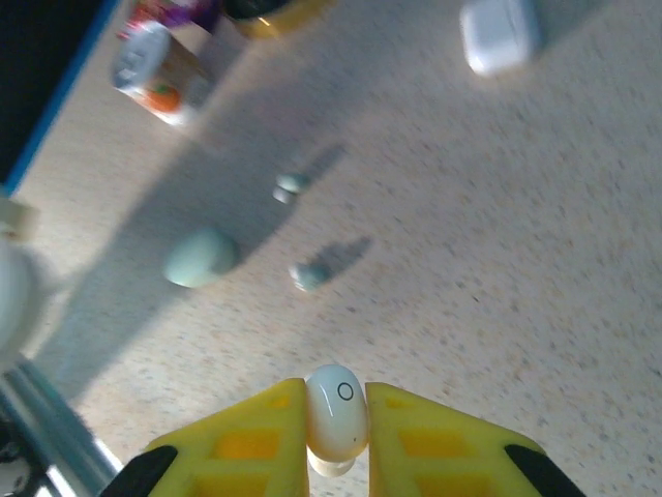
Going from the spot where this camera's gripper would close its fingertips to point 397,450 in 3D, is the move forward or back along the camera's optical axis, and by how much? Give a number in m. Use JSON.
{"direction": "back", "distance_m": 0.031}

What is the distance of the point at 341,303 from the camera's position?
271mm

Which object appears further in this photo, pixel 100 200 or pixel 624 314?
pixel 100 200

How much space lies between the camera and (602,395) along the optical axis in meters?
0.190

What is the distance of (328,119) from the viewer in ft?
1.072

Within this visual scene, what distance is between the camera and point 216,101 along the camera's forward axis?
40.5cm

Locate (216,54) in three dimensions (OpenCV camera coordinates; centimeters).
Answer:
(-12.4, -21.3, 43.2)

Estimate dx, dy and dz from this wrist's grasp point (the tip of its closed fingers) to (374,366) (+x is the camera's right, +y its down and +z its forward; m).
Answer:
(0.024, 0.034, 0.154)

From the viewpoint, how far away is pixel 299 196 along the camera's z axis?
1.037 ft

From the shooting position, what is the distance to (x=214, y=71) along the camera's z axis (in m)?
0.423

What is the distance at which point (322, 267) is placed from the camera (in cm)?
28.5

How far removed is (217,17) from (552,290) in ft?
1.432

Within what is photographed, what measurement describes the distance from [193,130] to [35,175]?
30.7 cm

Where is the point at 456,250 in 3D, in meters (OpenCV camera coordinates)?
(0.075, -0.002, 0.245)

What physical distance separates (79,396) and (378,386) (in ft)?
1.265

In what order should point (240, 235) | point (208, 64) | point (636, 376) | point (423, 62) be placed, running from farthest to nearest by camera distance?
point (208, 64) → point (240, 235) → point (423, 62) → point (636, 376)

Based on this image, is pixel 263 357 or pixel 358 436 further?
pixel 263 357

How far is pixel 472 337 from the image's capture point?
22.6 centimetres

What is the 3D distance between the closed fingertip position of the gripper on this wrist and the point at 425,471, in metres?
0.037

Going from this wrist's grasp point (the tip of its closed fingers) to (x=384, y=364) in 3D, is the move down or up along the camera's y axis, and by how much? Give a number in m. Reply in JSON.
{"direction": "down", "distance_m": 0.033}

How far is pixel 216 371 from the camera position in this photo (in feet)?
0.990

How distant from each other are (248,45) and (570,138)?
32.0 cm

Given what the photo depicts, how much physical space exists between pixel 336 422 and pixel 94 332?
38.3 cm

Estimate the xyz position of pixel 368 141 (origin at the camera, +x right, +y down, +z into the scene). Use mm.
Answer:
(27, -83, 301)

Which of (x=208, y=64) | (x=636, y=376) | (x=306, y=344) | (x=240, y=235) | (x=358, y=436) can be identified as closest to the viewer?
(x=358, y=436)

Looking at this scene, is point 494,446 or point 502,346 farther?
point 502,346

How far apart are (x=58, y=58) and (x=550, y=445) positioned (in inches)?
30.98
